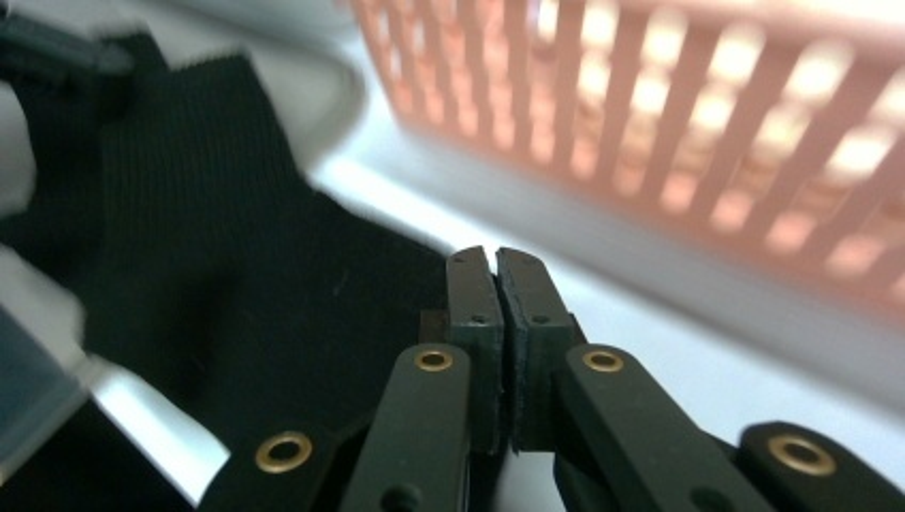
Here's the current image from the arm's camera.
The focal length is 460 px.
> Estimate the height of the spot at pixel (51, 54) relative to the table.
Its height is 50 millimetres.
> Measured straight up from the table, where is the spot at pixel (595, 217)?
Its height is 0 millimetres.
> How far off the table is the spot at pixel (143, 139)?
It's 18 millimetres up.
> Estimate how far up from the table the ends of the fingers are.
The tips are 37 millimetres up.
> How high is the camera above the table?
The camera is at 138 millimetres.
